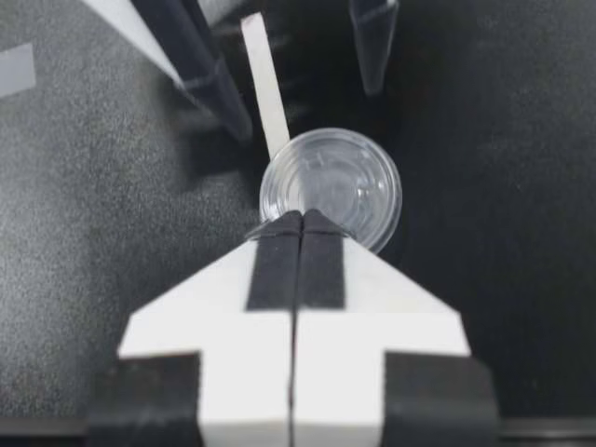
Input: What is the distance between the camera and point (78, 378) (centimetres)? Round it.
Output: 23
Input: Please report the distance between the lens and point (541, 182). Measure in centimetres. Round it.
Output: 21
Input: Give me the depth of point (584, 321). Measure in centimetres. Round it.
Output: 20
